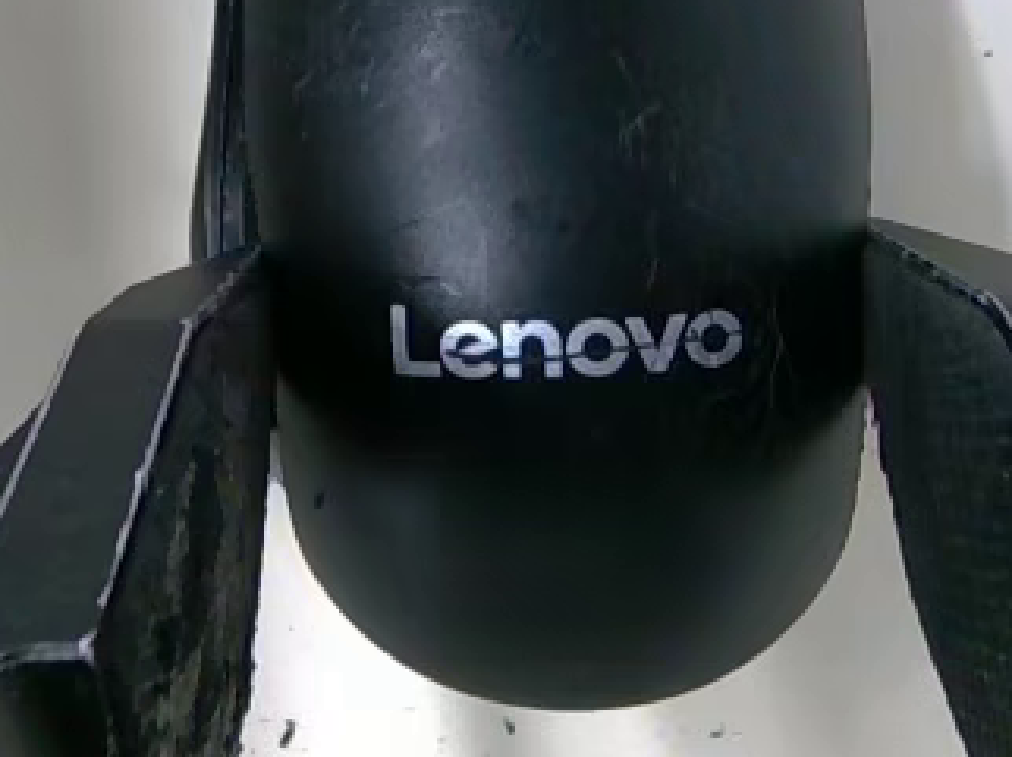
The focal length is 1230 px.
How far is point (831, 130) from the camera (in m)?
0.096
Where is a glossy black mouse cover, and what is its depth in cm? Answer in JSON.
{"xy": [554, 26], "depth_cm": 9.0}
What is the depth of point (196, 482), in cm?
7.1
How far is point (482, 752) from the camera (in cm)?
11.9
